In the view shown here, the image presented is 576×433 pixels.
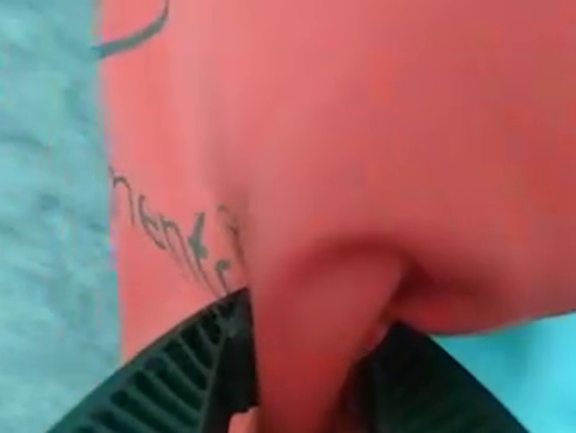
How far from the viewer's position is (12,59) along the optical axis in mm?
264

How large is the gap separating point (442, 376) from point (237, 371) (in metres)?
0.031

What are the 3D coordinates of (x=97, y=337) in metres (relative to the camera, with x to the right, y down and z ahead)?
(-0.065, 0.041, 0.277)

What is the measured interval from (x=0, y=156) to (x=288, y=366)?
18.2 centimetres

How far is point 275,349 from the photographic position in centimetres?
11.7

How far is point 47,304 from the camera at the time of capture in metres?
0.274

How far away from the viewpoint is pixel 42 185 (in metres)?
0.269

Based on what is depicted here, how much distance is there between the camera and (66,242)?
272 millimetres

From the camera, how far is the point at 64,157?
0.268 meters

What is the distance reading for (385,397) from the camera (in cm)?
10.6

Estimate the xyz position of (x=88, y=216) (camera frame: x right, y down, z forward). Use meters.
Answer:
(-0.067, 0.000, 0.271)

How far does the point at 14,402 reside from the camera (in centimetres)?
27.8

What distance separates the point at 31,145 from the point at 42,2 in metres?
0.047

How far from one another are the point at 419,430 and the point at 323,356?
2.1 cm
